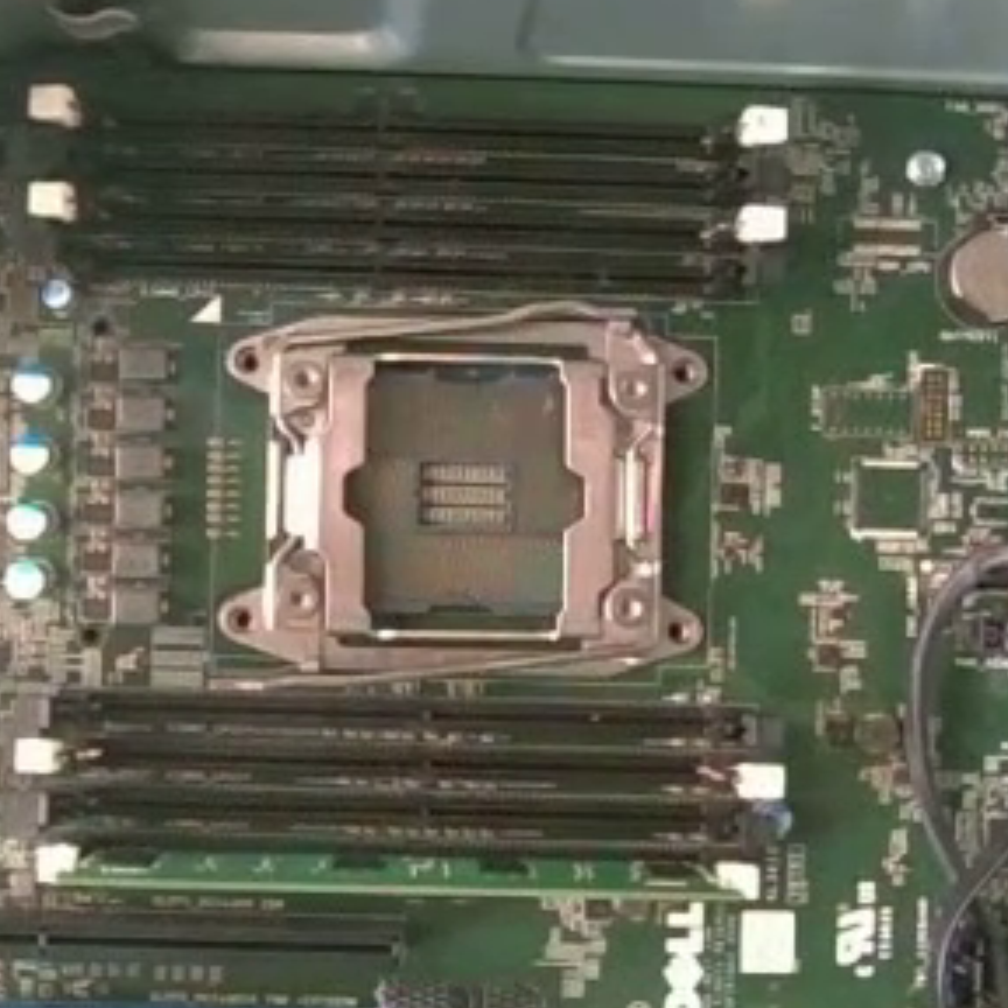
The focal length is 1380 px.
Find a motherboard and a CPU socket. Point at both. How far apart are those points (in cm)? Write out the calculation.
Motherboard: pixel (376, 519), depth ≈ 29.4 cm
CPU socket: pixel (467, 467), depth ≈ 29.6 cm
Gap across the image ≈ 2.2 cm
Depth gap = 29.6 - 29.4 = 0.2 cm
Distance = √(gap across the image² + depth gap²) = √(2.2² + 0.2²) = 2.2 cm
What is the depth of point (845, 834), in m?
0.297
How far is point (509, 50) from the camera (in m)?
0.289
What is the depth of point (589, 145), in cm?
29.8
